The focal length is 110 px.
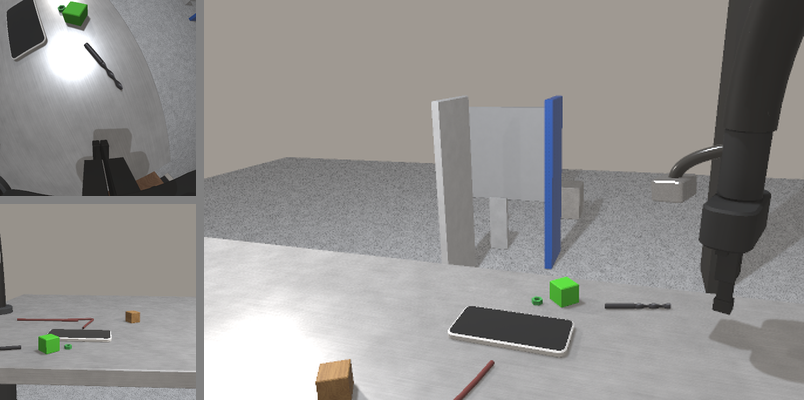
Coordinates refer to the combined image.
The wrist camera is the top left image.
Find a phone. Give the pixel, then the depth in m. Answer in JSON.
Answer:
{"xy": [24, 28], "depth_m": 0.139}

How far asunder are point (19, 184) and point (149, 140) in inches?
11.15

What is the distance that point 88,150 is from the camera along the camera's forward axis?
0.161m

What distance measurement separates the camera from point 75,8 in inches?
4.94

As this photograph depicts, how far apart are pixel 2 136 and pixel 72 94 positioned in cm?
16.0

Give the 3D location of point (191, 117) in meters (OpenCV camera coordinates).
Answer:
(1.167, 0.213, 1.068)

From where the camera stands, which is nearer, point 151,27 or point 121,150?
point 121,150

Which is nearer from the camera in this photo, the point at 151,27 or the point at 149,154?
the point at 149,154

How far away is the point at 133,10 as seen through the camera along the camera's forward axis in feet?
3.225

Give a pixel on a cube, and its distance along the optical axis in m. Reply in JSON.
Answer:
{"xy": [75, 13], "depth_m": 0.126}

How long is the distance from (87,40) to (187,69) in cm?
144.8

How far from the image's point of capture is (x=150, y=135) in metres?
0.167

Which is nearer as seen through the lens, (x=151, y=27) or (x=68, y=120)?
(x=68, y=120)

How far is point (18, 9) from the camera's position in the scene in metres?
0.136

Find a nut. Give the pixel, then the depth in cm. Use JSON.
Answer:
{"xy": [60, 8], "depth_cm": 14.8}

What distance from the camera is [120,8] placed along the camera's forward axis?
3.189 feet

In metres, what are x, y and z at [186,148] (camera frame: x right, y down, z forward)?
(1.207, 0.638, 1.082)

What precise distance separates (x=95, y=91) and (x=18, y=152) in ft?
0.582

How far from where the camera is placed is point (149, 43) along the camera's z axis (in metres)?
1.003

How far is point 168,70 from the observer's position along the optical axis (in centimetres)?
102.5
